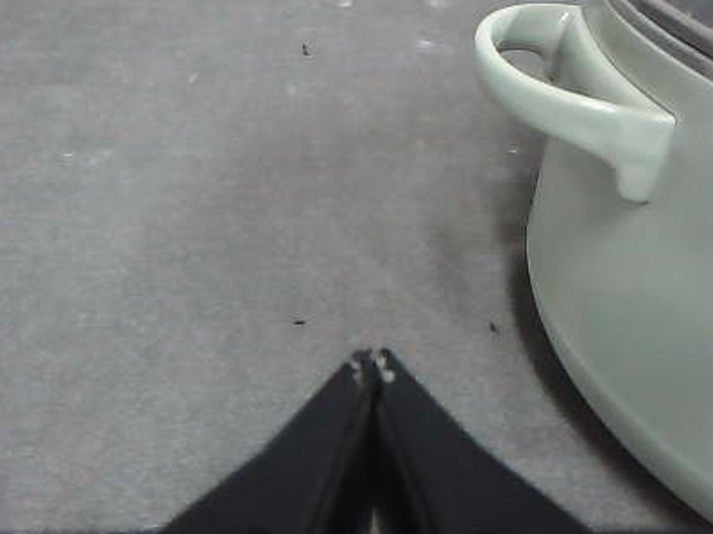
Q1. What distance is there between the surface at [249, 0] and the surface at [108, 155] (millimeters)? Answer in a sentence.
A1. That's roughly 213 mm.

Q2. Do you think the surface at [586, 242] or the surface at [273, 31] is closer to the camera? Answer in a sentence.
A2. Pretty sure it's the surface at [586, 242].

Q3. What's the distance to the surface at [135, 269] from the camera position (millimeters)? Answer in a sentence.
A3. The camera is 335 mm from the surface at [135, 269].

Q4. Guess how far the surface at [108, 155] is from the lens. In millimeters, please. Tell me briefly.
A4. 402 mm.

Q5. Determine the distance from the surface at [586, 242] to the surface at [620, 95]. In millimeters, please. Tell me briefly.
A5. Roughly 50 mm in a straight line.

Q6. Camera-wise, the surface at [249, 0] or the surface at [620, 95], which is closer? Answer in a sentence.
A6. The surface at [620, 95] is the nearer one.

